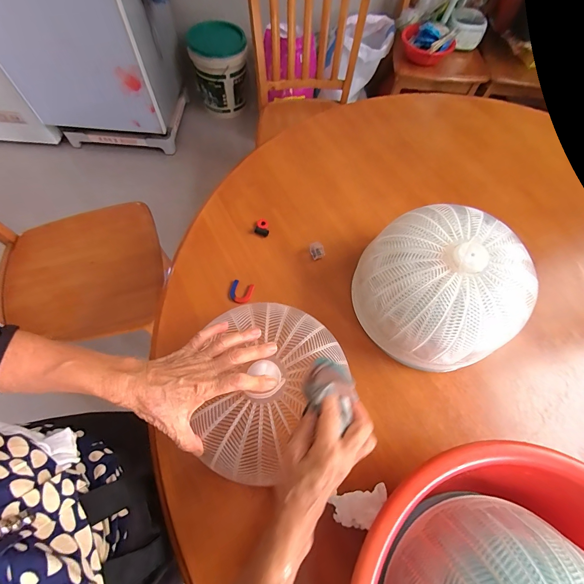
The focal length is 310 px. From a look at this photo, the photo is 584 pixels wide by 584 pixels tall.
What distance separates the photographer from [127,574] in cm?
30.6

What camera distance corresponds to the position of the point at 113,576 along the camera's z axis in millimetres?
290

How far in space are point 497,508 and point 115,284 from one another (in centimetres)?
93.6

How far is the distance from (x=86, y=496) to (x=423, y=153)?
2.666 ft

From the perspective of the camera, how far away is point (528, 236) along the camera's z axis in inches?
24.33

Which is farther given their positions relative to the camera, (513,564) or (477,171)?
(477,171)

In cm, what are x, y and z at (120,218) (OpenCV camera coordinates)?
(-53.1, -22.6, 95.6)

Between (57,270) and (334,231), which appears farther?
(57,270)

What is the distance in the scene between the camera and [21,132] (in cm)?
155.0

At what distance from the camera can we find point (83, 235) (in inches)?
36.66

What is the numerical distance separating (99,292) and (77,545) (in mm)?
742

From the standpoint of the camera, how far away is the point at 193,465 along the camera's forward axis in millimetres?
446

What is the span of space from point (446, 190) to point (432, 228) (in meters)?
0.298

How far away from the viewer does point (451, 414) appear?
1.522 feet

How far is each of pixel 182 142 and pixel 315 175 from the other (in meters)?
1.404

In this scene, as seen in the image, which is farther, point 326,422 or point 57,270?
point 57,270

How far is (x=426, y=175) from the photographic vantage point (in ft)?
2.195

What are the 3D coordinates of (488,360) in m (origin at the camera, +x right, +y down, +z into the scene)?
(0.318, 0.111, 0.500)

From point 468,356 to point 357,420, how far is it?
202 mm

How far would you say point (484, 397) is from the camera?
0.479m

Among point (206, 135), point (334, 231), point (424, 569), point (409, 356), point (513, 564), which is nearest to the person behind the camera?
point (513, 564)

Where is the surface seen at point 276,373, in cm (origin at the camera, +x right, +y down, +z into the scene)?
(-1.8, 9.6, 36.3)

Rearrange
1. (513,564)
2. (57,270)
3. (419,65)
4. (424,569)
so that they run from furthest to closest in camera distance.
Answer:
(419,65) → (57,270) → (424,569) → (513,564)
